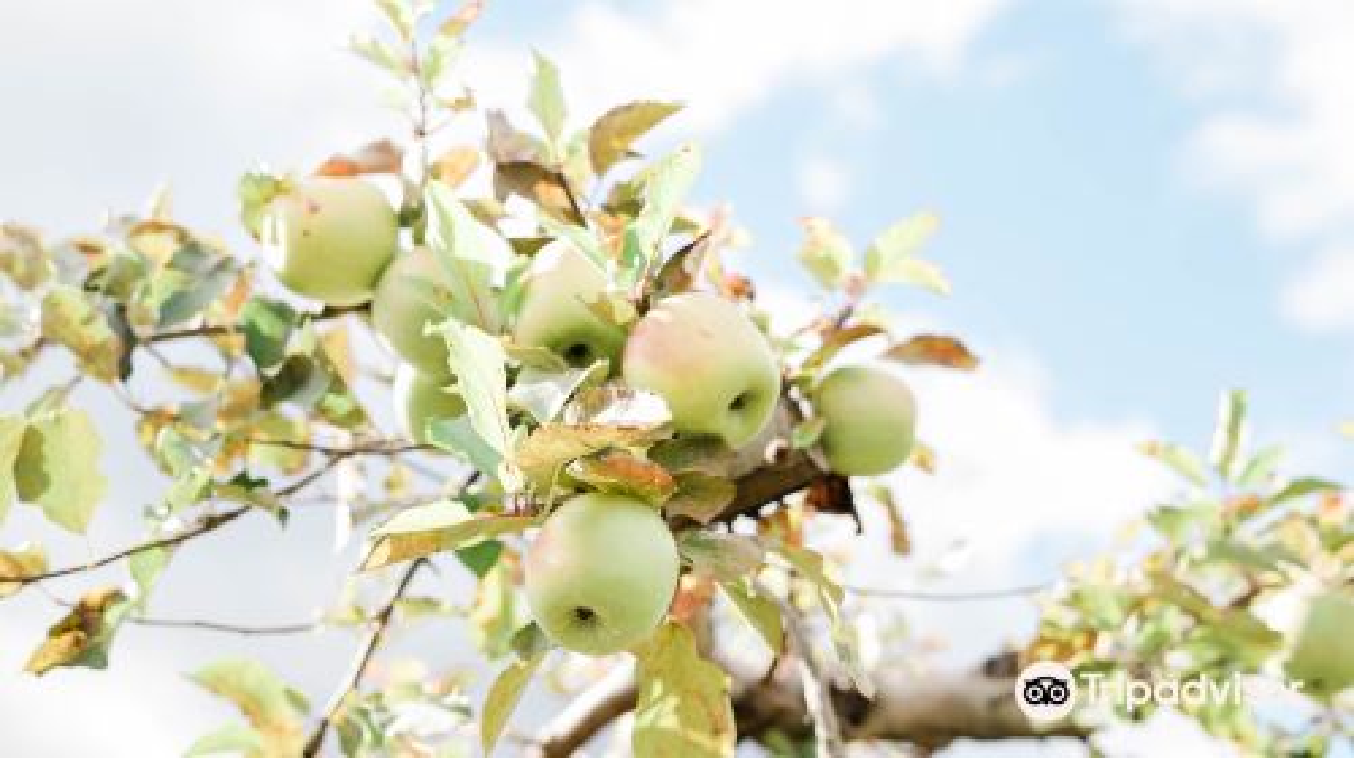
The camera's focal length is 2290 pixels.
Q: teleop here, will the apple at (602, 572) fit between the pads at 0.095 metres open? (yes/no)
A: Yes.
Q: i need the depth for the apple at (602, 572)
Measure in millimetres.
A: 1030 millimetres.
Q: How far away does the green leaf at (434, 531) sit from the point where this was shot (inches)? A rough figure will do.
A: 42 inches.
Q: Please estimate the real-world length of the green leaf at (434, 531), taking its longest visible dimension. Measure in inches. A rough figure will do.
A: 3 inches.
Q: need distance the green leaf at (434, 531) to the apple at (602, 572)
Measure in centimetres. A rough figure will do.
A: 8 centimetres.
